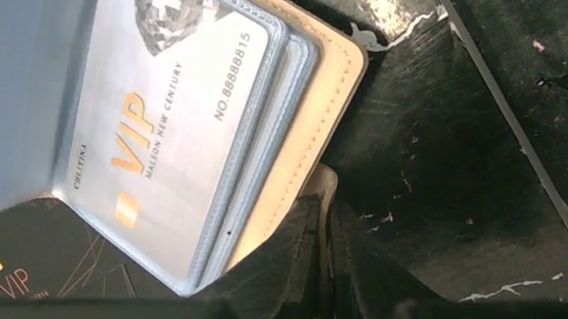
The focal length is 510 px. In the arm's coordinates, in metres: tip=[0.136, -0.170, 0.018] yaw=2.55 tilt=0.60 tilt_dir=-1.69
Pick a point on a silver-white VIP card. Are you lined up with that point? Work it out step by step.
Silver-white VIP card: pixel (159, 120)
Where the gripper would land if lowered straight down: (326, 204)
Gap right in the image ~ -0.048 m
Gap up in the image ~ 0.025 m
Image right, in the arm's axes = (cos(yaw), sin(yaw)) = (cos(2.55), sin(2.55)) = (-0.830, 0.558)
Image up, in the arm's axes = (-sin(yaw), cos(yaw)) = (-0.558, -0.830)
Move = gap right * image right + gap up * image up = -0.048 * (-0.830, 0.558) + 0.025 * (-0.558, -0.830) = (0.026, -0.048) m
Goal = tip + move = (0.136, -0.170) + (0.026, -0.048) = (0.162, -0.218) m
Distance to move = sqrt(0.026**2 + (-0.048)**2) = 0.055 m
Lined up (within 0.02 m)? 0.055 >= 0.02, so no
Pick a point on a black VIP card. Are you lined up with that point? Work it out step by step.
Black VIP card: pixel (19, 267)
Where the gripper would land if lowered straight down: (326, 204)
Gap right in the image ~ -0.135 m
Gap up in the image ~ -0.051 m
Image right, in the arm's axes = (cos(yaw), sin(yaw)) = (cos(2.55), sin(2.55)) = (-0.830, 0.558)
Image up, in the arm's axes = (-sin(yaw), cos(yaw)) = (-0.558, -0.830)
Move = gap right * image right + gap up * image up = -0.135 * (-0.830, 0.558) + (-0.051) * (-0.558, -0.830) = (0.141, -0.033) m
Goal = tip + move = (0.136, -0.170) + (0.141, -0.033) = (0.277, -0.203) m
Distance to move = sqrt(0.141**2 + (-0.033)**2) = 0.145 m
Lined up (within 0.02 m)? 0.145 >= 0.02, so no
